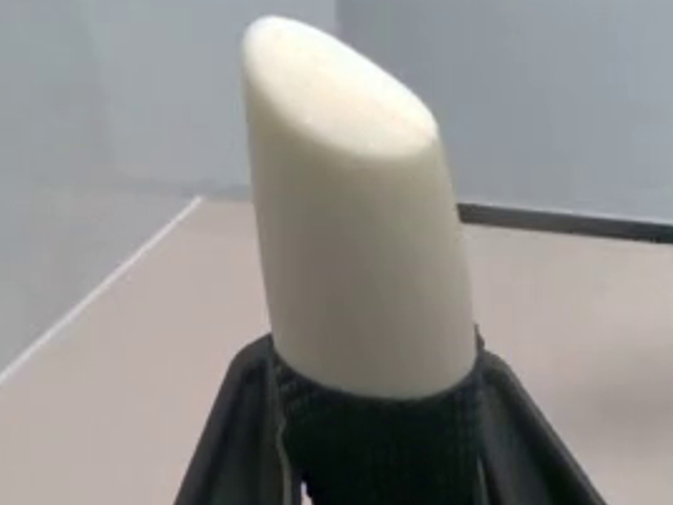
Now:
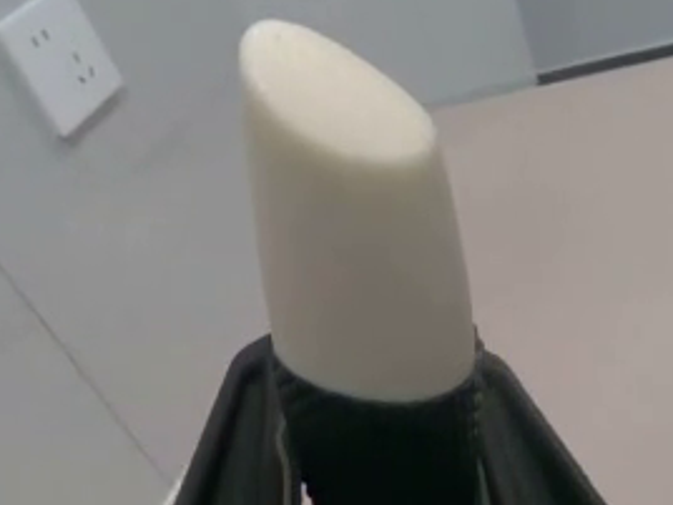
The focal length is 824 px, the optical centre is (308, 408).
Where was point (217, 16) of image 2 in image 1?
[25, 43]
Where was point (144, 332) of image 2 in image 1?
out of view
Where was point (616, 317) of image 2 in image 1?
hidden
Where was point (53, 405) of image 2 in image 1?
out of view
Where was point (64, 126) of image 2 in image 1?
out of view
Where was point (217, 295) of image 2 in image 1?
out of view
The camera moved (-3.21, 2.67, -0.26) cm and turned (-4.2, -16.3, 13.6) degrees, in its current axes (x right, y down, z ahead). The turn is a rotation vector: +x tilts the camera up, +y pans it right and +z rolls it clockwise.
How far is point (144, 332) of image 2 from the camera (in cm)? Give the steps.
Match in image 1: out of view, so can't triangulate
Depth by eye ≈ 64.6 cm
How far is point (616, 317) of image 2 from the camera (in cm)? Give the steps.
Match in image 1: hidden, so can't triangulate
Depth by eye ≈ 61.9 cm
